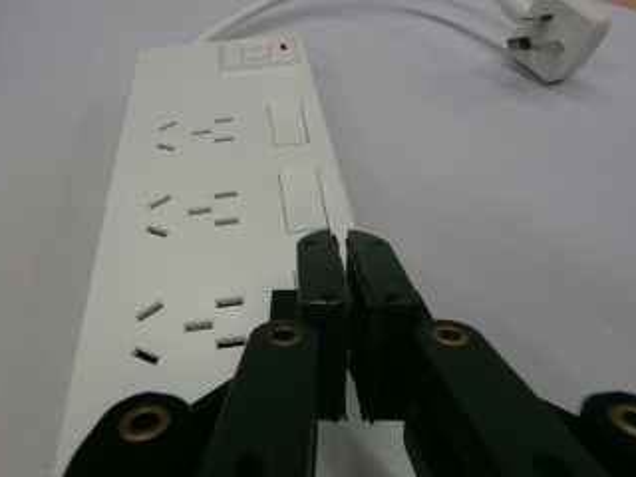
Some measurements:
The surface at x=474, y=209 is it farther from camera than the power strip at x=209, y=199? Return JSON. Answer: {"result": true}
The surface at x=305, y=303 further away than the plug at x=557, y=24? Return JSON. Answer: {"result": false}
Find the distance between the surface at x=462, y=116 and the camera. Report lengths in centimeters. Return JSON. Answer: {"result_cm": 21.9}
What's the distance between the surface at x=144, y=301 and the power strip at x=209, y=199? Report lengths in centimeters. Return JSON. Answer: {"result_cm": 4.3}
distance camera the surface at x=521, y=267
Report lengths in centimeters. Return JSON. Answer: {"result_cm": 16.1}
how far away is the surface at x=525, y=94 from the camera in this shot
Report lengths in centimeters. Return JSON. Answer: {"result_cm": 23.0}
